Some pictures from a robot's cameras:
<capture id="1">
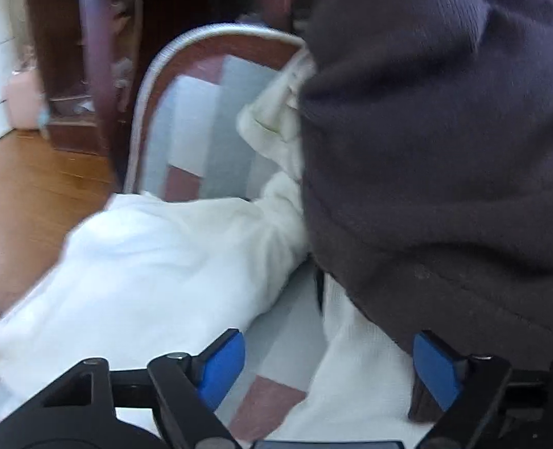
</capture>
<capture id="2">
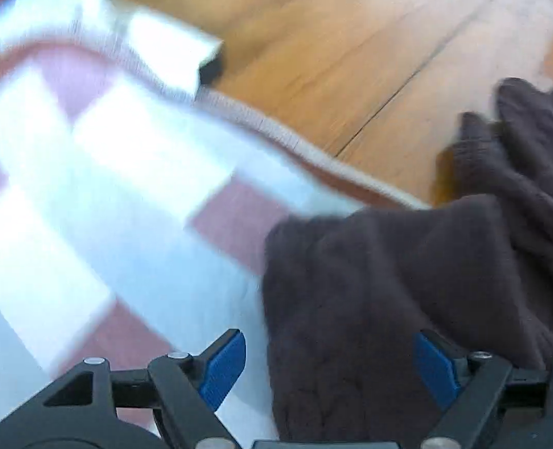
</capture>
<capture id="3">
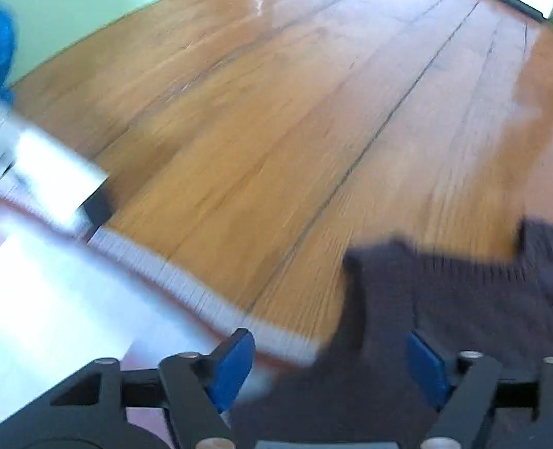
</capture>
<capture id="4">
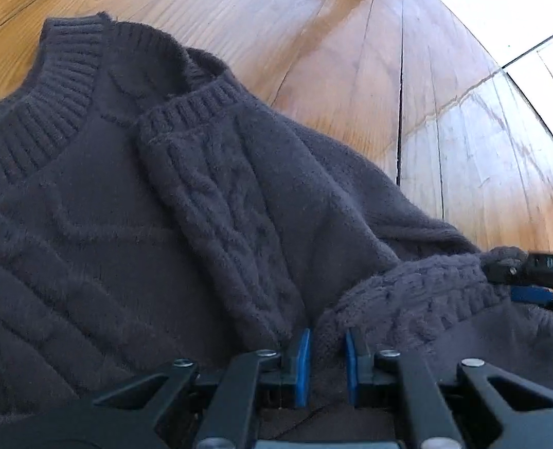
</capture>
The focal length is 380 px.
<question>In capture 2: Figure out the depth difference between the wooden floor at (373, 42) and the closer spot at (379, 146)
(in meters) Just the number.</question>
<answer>0.083</answer>
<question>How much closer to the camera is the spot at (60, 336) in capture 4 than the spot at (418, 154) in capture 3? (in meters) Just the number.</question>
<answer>0.214</answer>
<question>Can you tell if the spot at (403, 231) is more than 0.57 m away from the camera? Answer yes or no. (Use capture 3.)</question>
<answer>No.</answer>
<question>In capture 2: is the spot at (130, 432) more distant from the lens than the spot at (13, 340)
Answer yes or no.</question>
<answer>No.</answer>
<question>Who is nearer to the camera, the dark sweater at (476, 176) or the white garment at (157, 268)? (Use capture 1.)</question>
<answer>dark sweater</answer>
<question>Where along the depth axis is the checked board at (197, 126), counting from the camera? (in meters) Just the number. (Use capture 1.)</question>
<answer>0.485</answer>
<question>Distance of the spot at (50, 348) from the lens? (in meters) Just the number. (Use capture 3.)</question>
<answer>0.211</answer>
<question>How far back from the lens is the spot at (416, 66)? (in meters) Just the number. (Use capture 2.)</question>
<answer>0.366</answer>
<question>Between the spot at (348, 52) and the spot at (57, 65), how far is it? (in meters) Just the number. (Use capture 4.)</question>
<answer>0.316</answer>
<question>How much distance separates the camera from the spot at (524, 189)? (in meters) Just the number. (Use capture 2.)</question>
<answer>0.231</answer>
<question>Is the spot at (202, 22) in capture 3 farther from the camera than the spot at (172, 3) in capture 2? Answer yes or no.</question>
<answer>Yes.</answer>
